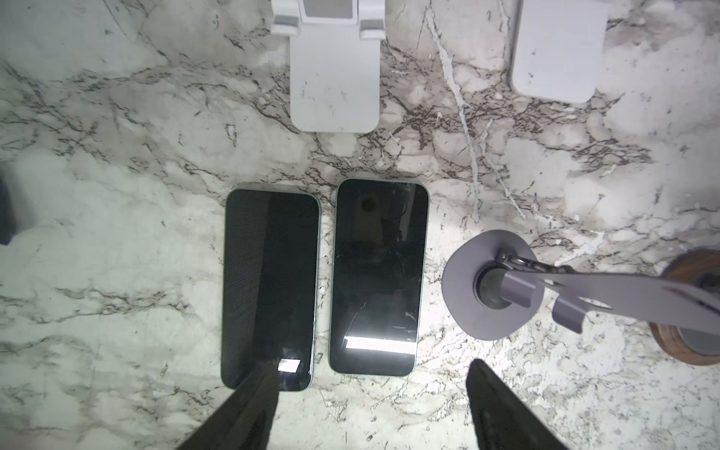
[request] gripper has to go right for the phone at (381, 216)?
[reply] Yes.
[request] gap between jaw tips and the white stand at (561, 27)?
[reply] 253 mm.
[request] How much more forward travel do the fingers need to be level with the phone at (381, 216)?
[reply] 111 mm.
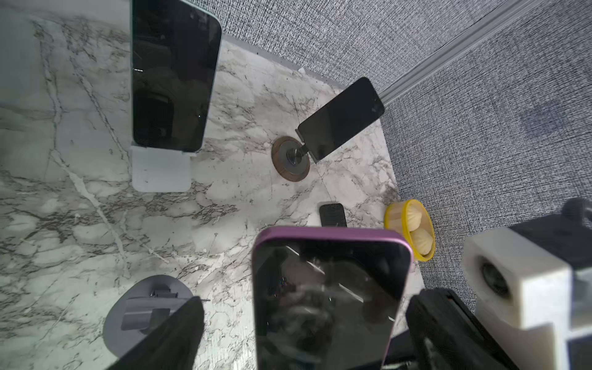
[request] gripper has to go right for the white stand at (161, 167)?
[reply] No.
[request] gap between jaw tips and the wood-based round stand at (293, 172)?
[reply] 328 mm.
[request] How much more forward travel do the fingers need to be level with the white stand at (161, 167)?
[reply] 198 mm.
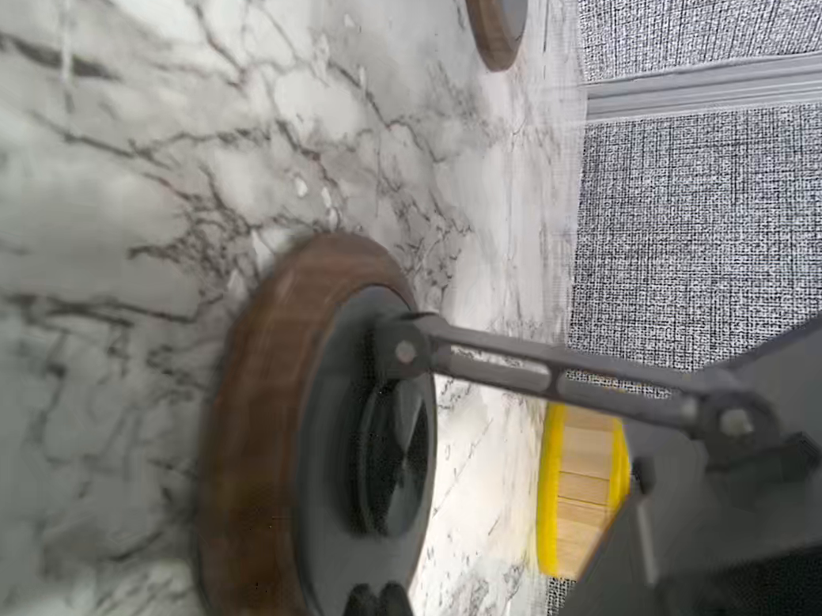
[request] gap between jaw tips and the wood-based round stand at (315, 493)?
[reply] 22 mm.
